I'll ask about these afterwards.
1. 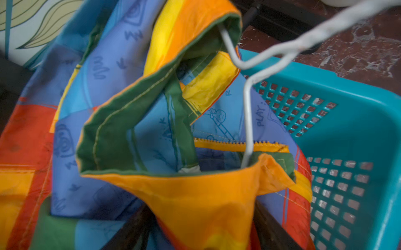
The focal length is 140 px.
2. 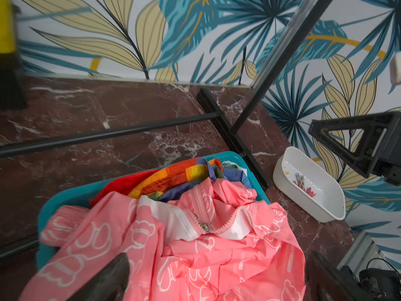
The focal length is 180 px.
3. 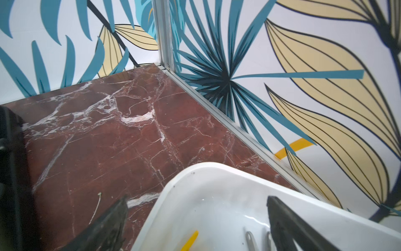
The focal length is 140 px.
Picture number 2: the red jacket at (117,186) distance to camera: 26.0 cm
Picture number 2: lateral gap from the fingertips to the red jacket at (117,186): Left: 14.6 cm
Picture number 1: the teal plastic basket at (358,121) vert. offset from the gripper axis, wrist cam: Up: 3.4 cm
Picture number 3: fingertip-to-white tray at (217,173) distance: 6.1 cm
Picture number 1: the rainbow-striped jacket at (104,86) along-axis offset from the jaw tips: 2.0 cm
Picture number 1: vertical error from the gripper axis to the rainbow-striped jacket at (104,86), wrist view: Up: 7.0 cm
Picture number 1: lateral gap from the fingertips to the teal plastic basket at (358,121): Right: 14.2 cm
